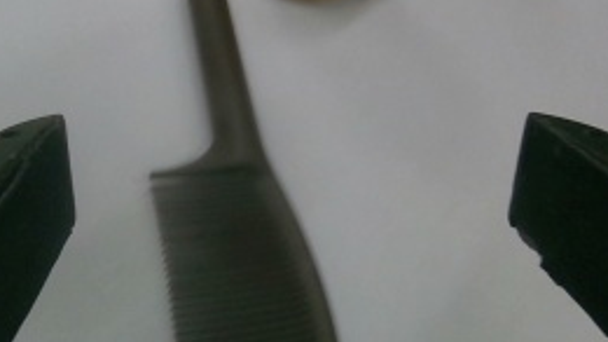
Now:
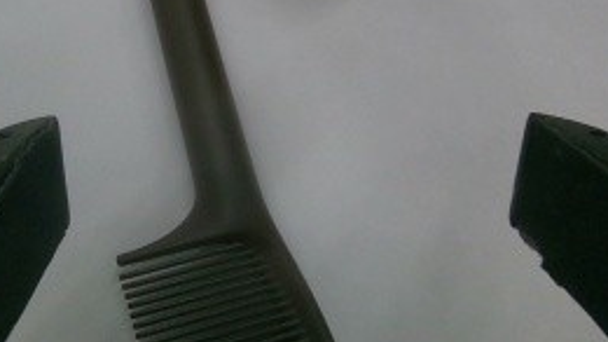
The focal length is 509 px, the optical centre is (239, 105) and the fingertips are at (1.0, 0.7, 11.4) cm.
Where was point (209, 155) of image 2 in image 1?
[227, 111]
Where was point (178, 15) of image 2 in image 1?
[211, 20]
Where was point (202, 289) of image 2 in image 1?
[213, 204]
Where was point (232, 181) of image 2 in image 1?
[243, 133]
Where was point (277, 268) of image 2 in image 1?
[274, 199]
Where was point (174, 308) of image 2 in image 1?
[191, 217]
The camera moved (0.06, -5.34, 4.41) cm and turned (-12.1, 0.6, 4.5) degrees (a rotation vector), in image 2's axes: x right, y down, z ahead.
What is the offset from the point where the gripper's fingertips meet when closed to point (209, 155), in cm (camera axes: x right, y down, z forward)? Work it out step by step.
Same point in image 1: (227, 111)
Lens distortion: small
Corrected for the turn = (227, 111) rotated by (12.1, -0.6, -4.5) degrees = (218, 3)
Parallax in y = 3 − 155 = -152 px
Pixels from centre = 3 − 105 = -102 px
Depth = (focal length × move down − pixels from centre × move ahead) ÷ parallax = (509 × (-5.34) − (-102) × 4.41) ÷ (-152) = (-2718.06 − (-449.82)) ÷ (-152) = -2268.24 ÷ (-152) = 14.9 cm
Right of the camera = (x − centre x) × depth ÷ focal length = (209 − 239) × 14.9 ÷ 509 = -0.9 cm
Down from the camera = (y − centre y) × depth ÷ focal length = (155 − 105) × 14.9 ÷ 509 = 1.5 cm
From the fingertips = (right, down, depth) − fingertips = (-0.9, 1.5, 14.9) − (1.0, 0.7, 11.4) = (-1.9, 0.8, 3.5) cm
Between the fingers? no
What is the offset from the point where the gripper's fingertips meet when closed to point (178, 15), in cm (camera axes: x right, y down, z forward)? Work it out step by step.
Same point in image 1: (211, 20)
Lens distortion: small
Corrected for the turn = (211, 20) rotated by (12.1, -0.6, -4.5) degrees = (192, -93)
Parallax in y = -93 − 15 = -108 px
Pixels from centre = -93 − 105 = -198 px
Depth = (focal length × move down − pixels from centre × move ahead) ÷ parallax = (509 × (-5.34) − (-198) × 4.41) ÷ (-108) = (-2718.06 − (-873.18)) ÷ (-108) = -1844.88 ÷ (-108) = 17.1 cm
Right of the camera = (x − centre x) × depth ÷ focal length = (178 − 239) × 17.1 ÷ 509 = -2.0 cm
Down from the camera = (y − centre y) × depth ÷ focal length = (15 − 105) × 17.1 ÷ 509 = -3.0 cm
From the fingertips = (right, down, depth) − fingertips = (-2.0, -3.0, 17.1) − (1.0, 0.7, 11.4) = (-3.0, -3.7, 5.7) cm
Between the fingers? no
